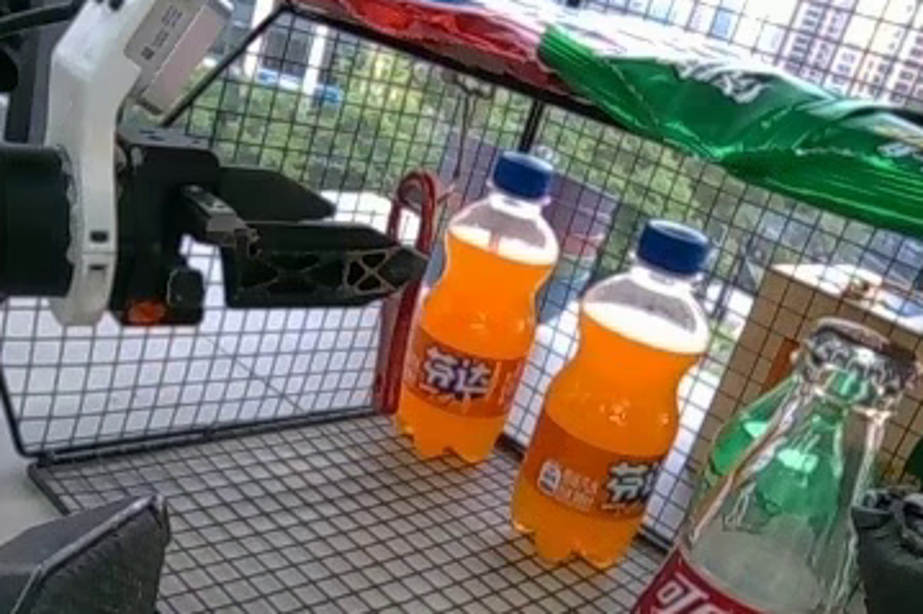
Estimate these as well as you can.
the bottle at (608, 427) overall length: 0.157 meters
breadth of the bottle at (608, 427): 0.054 meters
the bottle at (608, 427) depth: 0.437 meters
